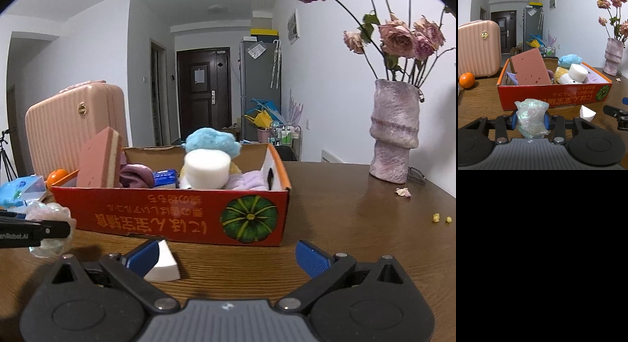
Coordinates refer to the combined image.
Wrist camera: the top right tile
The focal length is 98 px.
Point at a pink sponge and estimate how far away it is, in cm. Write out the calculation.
Position in the image: (531, 67)
Opposite edges: (516, 74), (545, 65)
Size in pixels = √((545 − 516)² + (74 − 65)²) = 30 px
Real size ≈ 6.9 cm
Depth = focal length × real size ÷ size in pixels = 98 × 6.9 ÷ 30 = 22.5 cm
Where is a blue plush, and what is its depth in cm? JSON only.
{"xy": [569, 60], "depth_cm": 29.2}
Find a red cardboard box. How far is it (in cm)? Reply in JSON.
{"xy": [555, 96], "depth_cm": 21.7}
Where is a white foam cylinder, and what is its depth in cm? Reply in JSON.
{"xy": [577, 73], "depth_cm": 26.4}
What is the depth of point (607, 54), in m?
0.46
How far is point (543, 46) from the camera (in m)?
2.11
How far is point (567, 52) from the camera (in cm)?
144.7
